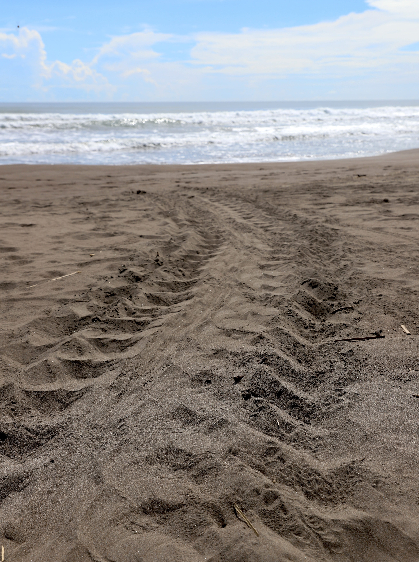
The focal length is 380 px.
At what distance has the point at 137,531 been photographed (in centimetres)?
149

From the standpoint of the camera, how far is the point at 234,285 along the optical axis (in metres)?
3.58

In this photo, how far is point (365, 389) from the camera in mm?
2155

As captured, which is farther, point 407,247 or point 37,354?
point 407,247

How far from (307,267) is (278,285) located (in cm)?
50

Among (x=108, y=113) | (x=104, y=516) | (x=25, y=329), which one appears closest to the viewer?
(x=104, y=516)

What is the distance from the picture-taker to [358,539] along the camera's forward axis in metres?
1.41

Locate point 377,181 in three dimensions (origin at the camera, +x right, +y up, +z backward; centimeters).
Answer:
(341, 201, -780)

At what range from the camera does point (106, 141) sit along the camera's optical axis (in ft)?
58.0

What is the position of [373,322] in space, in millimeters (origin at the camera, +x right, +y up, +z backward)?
(1207, -309, -2837)

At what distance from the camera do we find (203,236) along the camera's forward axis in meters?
5.06

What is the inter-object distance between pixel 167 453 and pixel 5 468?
2.62ft

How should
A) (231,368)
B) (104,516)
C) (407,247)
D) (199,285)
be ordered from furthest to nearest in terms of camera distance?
(407,247) → (199,285) → (231,368) → (104,516)

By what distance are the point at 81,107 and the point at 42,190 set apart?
72288mm

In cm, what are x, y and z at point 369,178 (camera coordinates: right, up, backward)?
(343, 220, -826)

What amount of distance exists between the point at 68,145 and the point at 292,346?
1644 centimetres

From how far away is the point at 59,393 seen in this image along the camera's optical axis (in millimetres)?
2336

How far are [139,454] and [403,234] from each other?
416 cm

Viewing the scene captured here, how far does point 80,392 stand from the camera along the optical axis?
233 centimetres

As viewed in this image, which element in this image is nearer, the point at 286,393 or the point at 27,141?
the point at 286,393

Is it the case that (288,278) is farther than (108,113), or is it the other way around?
(108,113)

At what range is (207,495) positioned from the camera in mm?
1581

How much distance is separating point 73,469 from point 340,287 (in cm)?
257
